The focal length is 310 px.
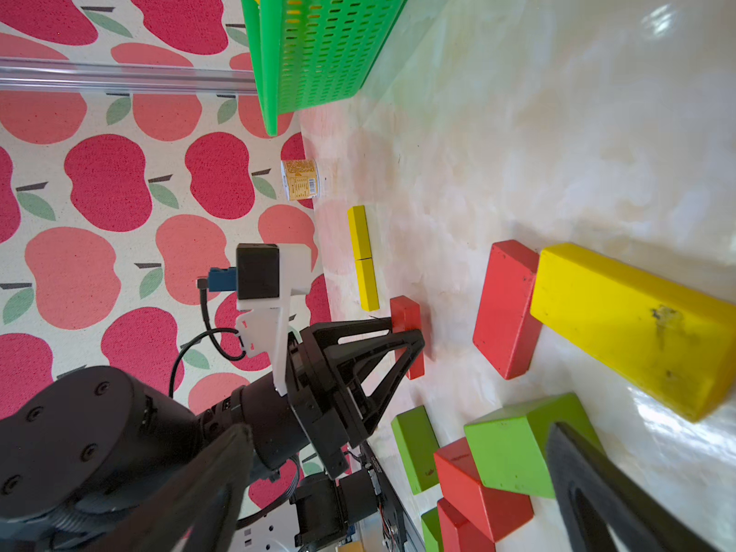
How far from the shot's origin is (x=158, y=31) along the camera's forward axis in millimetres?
591

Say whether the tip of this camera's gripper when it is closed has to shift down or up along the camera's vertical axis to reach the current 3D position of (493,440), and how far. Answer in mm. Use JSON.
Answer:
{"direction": "down", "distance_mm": 29}

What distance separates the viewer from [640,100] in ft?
0.30

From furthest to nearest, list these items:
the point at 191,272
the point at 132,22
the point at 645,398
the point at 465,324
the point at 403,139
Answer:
1. the point at 191,272
2. the point at 132,22
3. the point at 403,139
4. the point at 465,324
5. the point at 645,398

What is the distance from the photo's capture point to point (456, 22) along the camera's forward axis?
0.16 m

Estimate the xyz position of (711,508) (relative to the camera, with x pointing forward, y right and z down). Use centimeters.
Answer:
(9.2, 11.1, 7.0)

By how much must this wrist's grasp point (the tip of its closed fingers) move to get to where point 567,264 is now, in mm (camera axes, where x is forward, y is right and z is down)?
(14, 66, -52)

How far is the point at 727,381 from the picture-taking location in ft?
0.26

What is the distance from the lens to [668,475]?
0.336 feet

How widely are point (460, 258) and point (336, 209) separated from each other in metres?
0.35

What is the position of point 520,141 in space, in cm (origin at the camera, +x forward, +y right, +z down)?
(13.7, 7.2, -5.9)

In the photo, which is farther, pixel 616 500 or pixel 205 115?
pixel 205 115

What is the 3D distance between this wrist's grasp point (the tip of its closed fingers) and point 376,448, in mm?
481

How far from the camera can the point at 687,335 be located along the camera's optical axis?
78mm

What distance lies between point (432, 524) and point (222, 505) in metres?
0.24

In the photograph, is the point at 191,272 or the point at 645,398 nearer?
the point at 645,398

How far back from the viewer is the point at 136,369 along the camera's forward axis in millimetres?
728

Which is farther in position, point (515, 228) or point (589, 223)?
point (515, 228)

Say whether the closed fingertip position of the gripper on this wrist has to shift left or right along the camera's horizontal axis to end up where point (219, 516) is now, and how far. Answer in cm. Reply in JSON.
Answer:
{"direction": "left", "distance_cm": 5.0}

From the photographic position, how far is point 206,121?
758 mm

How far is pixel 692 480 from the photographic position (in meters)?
0.10

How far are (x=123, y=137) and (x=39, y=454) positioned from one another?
0.76 metres

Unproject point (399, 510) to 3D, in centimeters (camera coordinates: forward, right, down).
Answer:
(44.3, 4.6, 30.8)

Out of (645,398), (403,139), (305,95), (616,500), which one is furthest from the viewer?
(305,95)

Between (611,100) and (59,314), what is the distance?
0.93 meters

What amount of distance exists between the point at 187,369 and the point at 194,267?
219 millimetres

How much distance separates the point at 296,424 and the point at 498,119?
0.21 m
